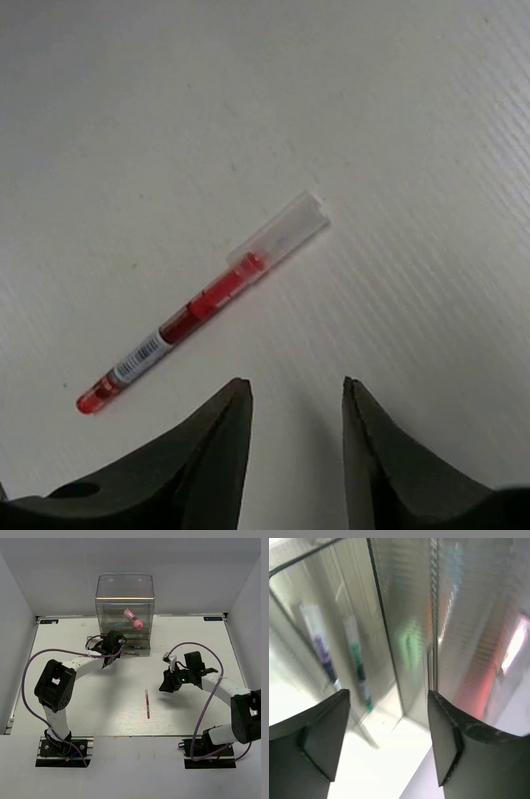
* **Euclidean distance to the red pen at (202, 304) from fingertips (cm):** 8.4
